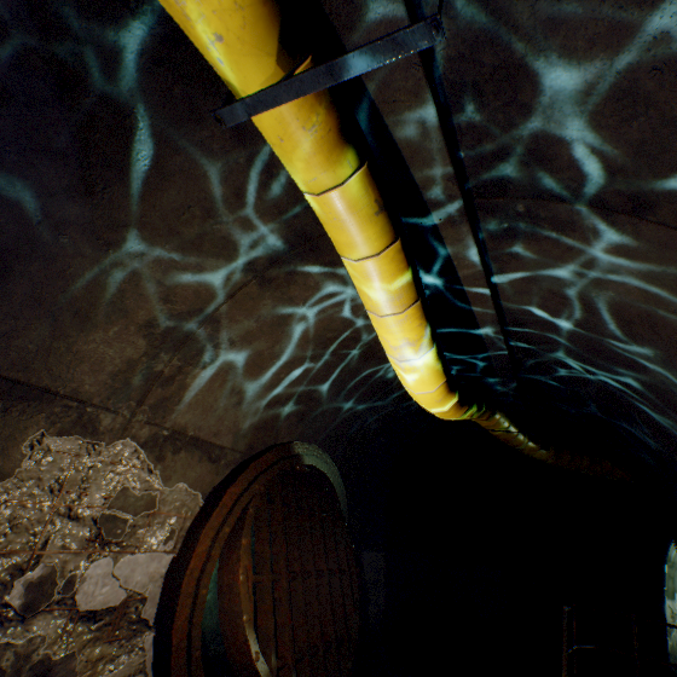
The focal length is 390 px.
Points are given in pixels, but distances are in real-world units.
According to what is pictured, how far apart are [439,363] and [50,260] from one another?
2.75 metres

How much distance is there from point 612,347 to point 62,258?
4.07m

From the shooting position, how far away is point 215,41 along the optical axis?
60.7 inches

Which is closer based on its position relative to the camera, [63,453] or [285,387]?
[63,453]

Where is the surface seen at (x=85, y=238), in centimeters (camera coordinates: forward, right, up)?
(252, -160, 63)

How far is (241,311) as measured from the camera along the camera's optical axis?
3438 mm

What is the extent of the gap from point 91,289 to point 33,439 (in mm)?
1092

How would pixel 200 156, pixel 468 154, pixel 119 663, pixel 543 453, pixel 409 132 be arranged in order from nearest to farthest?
pixel 409 132 < pixel 468 154 < pixel 200 156 < pixel 119 663 < pixel 543 453

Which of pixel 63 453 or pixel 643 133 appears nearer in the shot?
pixel 643 133

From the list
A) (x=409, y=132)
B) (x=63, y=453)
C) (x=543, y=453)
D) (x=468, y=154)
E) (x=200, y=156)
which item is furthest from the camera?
(x=543, y=453)

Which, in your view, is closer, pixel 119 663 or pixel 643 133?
pixel 643 133

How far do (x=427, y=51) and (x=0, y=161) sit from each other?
2.29m

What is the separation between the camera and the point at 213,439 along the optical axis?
12.7ft

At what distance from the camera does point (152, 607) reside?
11.1ft

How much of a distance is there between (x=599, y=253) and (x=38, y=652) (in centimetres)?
457

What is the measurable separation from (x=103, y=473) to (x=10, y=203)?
1.98 meters

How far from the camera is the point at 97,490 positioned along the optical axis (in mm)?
3015

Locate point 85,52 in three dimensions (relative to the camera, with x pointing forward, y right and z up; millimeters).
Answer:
(1997, -1240, 1399)

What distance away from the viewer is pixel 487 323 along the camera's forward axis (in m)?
3.65

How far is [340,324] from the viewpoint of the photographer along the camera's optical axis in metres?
4.03

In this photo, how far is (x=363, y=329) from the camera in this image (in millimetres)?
4181

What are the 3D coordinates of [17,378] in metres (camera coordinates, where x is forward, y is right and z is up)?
(2.56, -2.08, -0.27)

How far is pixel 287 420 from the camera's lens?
461 centimetres
